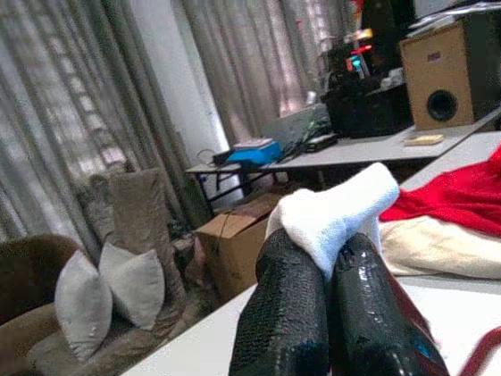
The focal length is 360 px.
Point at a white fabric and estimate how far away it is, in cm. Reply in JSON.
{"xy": [134, 277], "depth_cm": 109.0}
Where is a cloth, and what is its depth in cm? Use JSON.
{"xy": [320, 221], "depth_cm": 7.6}
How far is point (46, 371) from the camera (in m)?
0.999
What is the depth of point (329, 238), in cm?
7.4
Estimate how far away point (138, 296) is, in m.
1.075
